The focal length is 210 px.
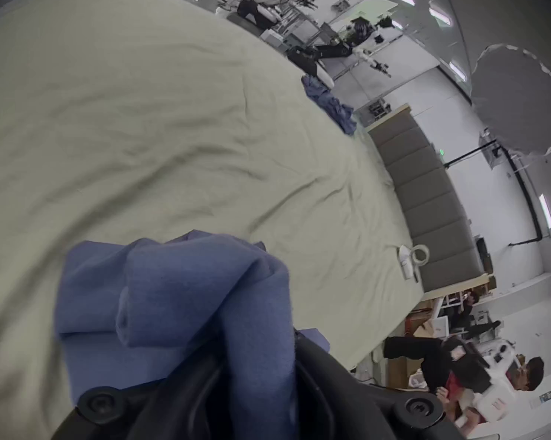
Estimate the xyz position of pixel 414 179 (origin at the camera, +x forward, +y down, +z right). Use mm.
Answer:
(1054, -243, 813)

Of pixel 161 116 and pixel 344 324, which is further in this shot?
pixel 344 324

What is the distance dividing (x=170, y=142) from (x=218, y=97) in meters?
0.17

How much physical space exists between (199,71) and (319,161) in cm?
33.2

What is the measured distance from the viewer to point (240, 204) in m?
0.26

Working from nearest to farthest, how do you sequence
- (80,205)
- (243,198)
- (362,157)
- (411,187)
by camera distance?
1. (80,205)
2. (243,198)
3. (362,157)
4. (411,187)

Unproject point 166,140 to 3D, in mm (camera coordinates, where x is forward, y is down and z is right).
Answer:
(219, -97, -128)

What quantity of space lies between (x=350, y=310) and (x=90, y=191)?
0.41 meters

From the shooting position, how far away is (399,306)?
0.55 meters

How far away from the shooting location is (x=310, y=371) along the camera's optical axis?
62 mm

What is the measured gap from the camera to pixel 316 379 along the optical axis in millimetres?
58

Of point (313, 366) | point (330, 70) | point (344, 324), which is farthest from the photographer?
point (330, 70)

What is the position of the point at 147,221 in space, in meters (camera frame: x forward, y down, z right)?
(0.172, 0.000, -0.118)

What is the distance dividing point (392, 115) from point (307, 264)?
1.41m

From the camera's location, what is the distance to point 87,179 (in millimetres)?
140

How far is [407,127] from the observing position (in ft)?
3.65

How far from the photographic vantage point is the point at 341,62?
302.4cm

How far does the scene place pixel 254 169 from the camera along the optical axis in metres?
0.31

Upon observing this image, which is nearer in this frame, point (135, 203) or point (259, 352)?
point (259, 352)

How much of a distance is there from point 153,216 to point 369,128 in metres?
1.54

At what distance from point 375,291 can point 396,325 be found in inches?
6.59

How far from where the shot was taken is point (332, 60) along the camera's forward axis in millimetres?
3195

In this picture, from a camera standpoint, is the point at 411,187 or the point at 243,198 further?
the point at 411,187
